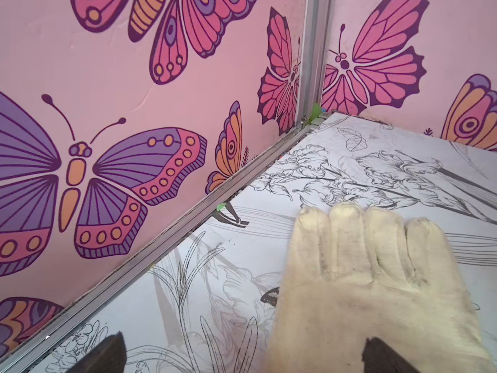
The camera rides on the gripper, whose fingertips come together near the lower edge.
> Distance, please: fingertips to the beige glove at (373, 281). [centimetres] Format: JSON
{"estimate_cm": 14.4}
